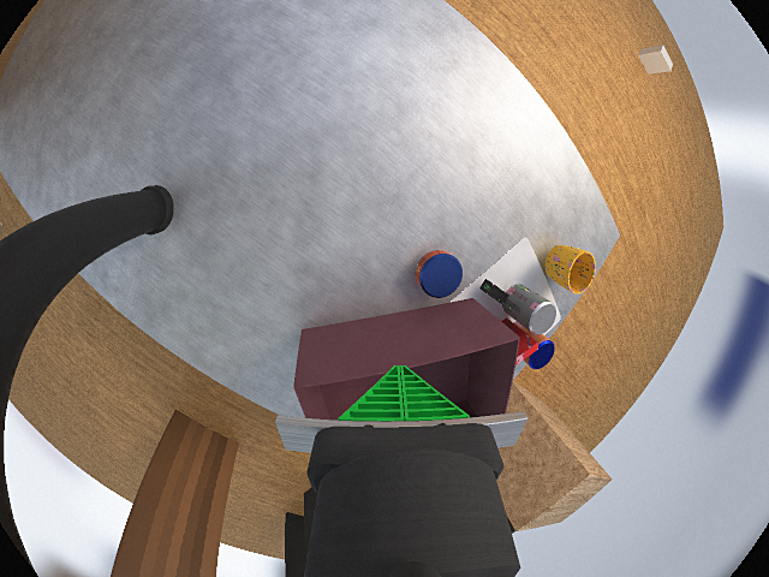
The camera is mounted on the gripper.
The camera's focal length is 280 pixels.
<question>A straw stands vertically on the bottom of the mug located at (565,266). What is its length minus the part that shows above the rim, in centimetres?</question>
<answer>7.9 centimeters</answer>
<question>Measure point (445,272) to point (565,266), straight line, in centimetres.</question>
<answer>27.3 centimeters</answer>
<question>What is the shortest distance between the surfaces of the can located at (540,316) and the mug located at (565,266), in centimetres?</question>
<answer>6.3 centimeters</answer>
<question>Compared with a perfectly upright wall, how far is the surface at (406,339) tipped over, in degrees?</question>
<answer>0°</answer>
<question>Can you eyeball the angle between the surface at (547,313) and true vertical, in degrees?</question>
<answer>90°</answer>
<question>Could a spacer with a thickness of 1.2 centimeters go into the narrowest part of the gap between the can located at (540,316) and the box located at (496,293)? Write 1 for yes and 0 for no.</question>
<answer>0</answer>
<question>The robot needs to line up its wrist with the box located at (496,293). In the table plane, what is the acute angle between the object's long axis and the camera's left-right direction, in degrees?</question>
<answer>32°</answer>
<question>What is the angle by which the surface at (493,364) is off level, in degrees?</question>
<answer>90°</answer>
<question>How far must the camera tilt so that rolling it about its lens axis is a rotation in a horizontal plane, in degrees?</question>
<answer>23°</answer>
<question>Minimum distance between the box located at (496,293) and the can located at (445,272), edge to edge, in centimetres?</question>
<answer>6.5 centimeters</answer>
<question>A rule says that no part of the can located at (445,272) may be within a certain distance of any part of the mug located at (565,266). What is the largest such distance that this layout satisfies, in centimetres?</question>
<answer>23.3 centimeters</answer>
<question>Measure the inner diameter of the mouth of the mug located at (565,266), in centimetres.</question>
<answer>9.0 centimeters</answer>
